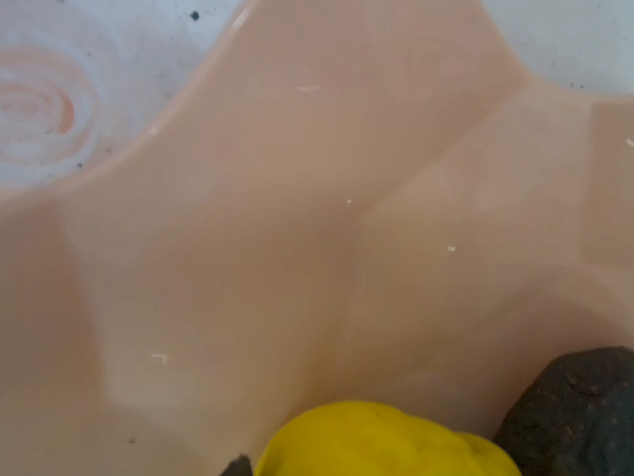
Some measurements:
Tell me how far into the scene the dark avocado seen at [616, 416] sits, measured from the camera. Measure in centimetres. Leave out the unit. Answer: 8.4
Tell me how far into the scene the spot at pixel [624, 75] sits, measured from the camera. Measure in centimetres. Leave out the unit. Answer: 14.0
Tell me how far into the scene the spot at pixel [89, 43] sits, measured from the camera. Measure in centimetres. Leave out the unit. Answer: 12.6
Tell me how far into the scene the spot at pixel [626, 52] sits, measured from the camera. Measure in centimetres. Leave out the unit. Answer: 14.0
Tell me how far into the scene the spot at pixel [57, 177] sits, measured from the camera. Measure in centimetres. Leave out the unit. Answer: 12.7
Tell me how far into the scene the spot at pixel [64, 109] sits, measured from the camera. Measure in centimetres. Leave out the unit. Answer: 12.7
